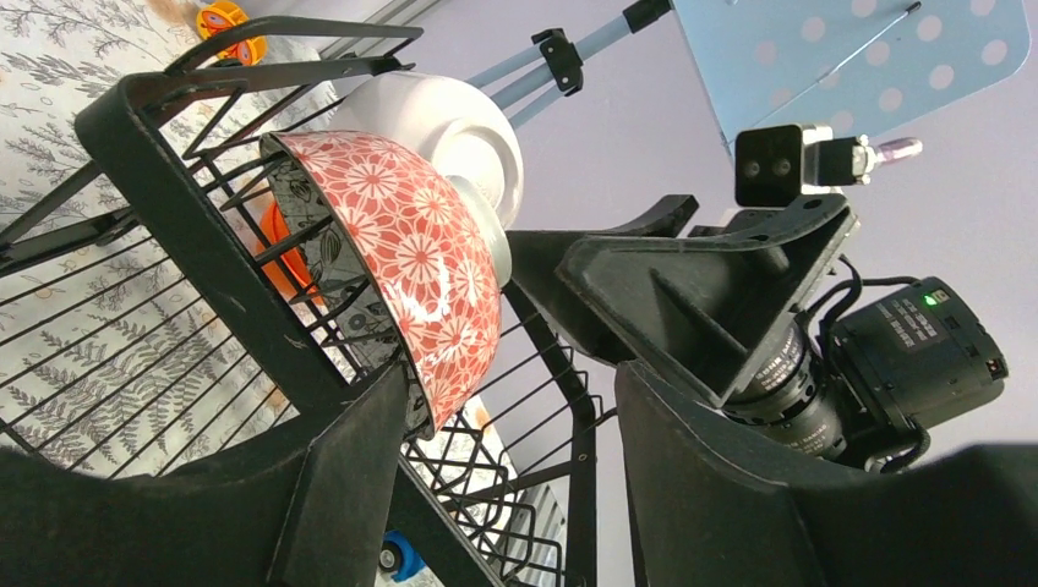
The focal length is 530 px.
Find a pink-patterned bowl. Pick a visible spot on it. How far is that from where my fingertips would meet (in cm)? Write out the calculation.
Where the fingertips would meet: at (513, 365), depth ≈ 14.9 cm
Pink-patterned bowl: at (405, 237), depth ≈ 14.1 cm
Ahead = object depth - fingertip depth = 14.1 - 14.9 = -0.8 cm
Right of the fingertips ≈ -2.9 cm
Down from the fingertips ≈ -3.5 cm
Distance = √(ahead² + right² + down²) = √((-0.8)² + (-2.9)² + (-3.5)²) = 4.6 cm
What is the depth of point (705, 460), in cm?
7.8
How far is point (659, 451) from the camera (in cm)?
10.3
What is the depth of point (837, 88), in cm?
46.4
